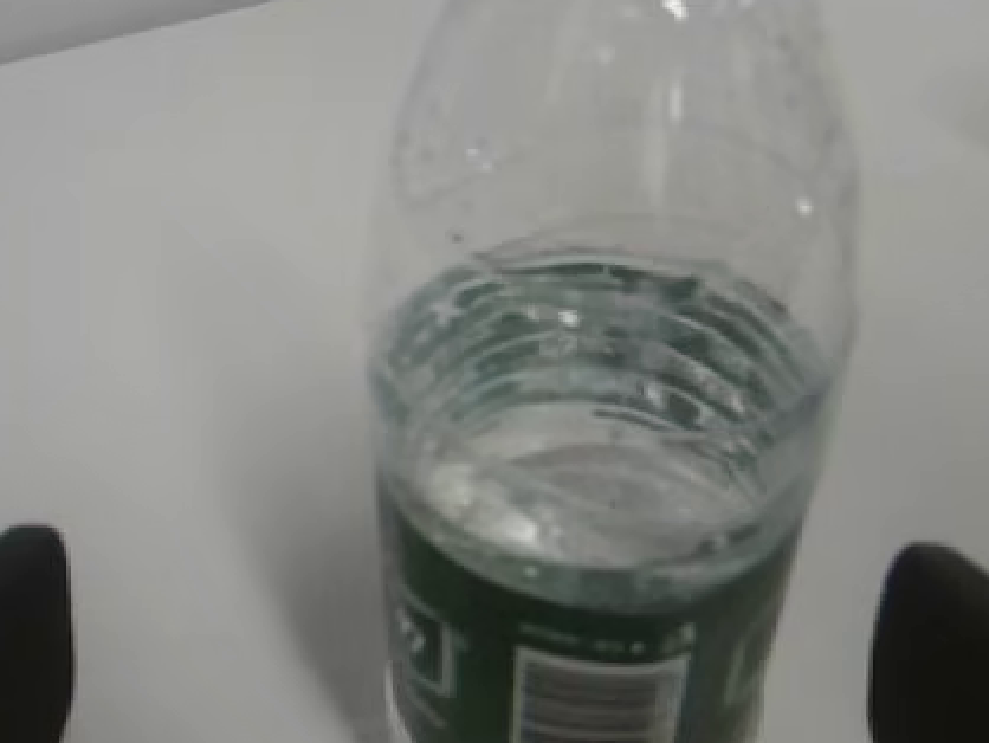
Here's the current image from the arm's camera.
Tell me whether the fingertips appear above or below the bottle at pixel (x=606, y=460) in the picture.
below
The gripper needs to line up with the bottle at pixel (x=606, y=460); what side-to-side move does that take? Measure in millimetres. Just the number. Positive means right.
15
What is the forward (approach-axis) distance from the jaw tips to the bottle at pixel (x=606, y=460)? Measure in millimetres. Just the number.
20
